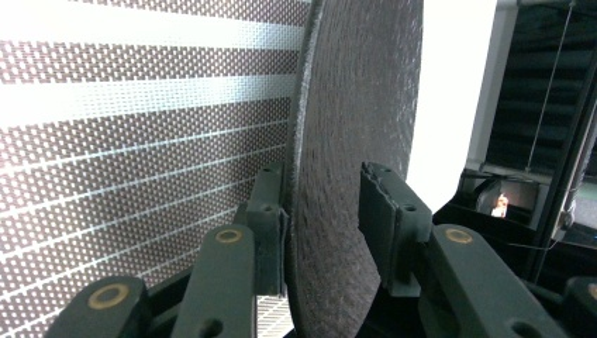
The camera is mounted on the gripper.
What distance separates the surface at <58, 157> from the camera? ~3.7 in
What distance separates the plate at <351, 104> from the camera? ~6.9 in
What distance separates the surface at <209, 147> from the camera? ~5.1 in
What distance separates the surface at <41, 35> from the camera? ~3.3 in
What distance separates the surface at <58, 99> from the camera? ~3.6 in
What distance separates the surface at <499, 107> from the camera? ~62.1 in
